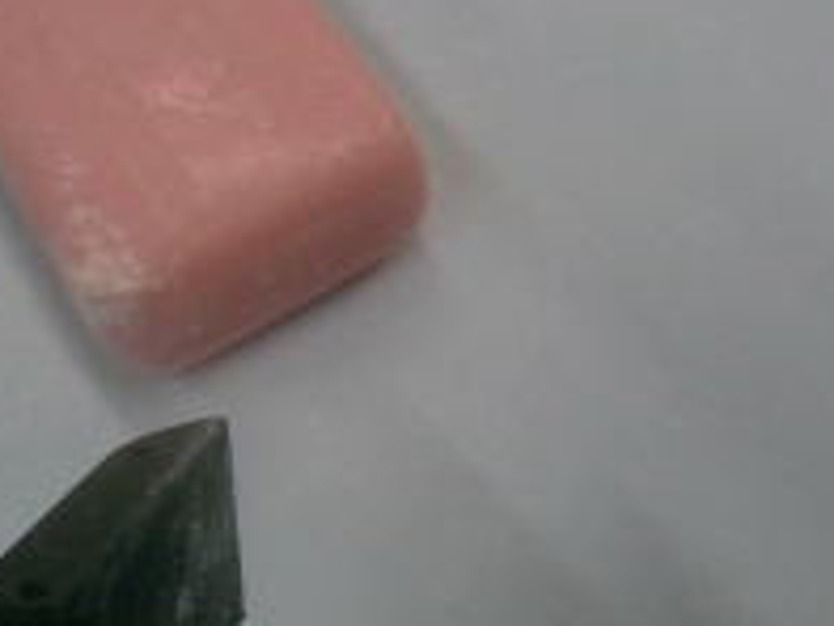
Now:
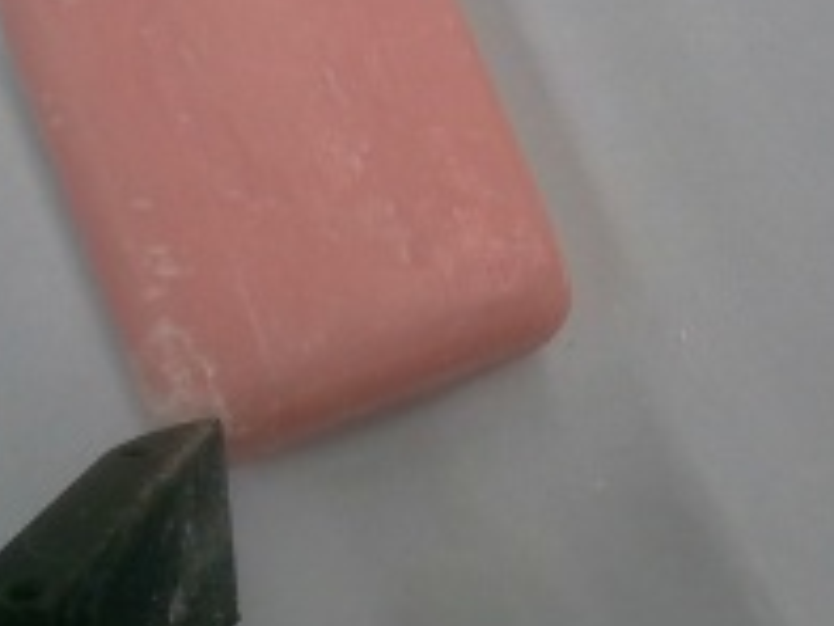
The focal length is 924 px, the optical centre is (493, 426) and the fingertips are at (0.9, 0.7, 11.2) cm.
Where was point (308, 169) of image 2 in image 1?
[177, 81]
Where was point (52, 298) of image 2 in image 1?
out of view
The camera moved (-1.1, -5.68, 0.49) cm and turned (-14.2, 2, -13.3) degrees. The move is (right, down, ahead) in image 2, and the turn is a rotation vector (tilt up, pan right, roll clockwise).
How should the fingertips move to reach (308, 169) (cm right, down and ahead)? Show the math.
Same point in image 1: (177, 81)
Lens distortion: small
Corrected for the turn = (177, 81) rotated by (14.2, -2, 13.3) degrees = (222, -301)
Shift in y = -301 - 169 = -470 px
Pixels from centre = -301 - 426 = -727 px
Depth = (focal length × move down - pixels from centre × move ahead) / shift = (924 × (-5.68) - (-727) × 0.49) / (-470) = (-5248.32 - (-356.23)) / (-470) = -4892.09 / (-470) = 10.4 cm
Right of the camera = (x - centre x) × depth / focal length = (308 - 493) × 10.4 / 924 = -2.1 cm
Down from the camera = (y - centre y) × depth / focal length = (169 - 426) × 10.4 / 924 = -2.9 cm
Offset = (right, down, depth) - fingertips = (-2.1, -2.9, 10.4) - (0.9, 0.7, 11.2) = (-3.0, -3.6, -0.8) cm
Between the fingers? no
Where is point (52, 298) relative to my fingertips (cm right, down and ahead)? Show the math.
Same point in image 1: out of view, so can't triangulate
Estimated depth ≈ 12.5 cm
Right of the camera = (x - centre x) × depth / focal length = (52 - 493) × 12.5 / 924 = -6.0 cm
Down from the camera = (y - centre y) × depth / focal length = (298 - 426) × 12.5 / 924 = -1.7 cm
Offset = (right, down, depth) - fingertips = (-6.0, -1.7, 12.5) - (0.9, 0.7, 11.2) = (-6.9, -2.4, 1.3) cm
Between the fingers? no
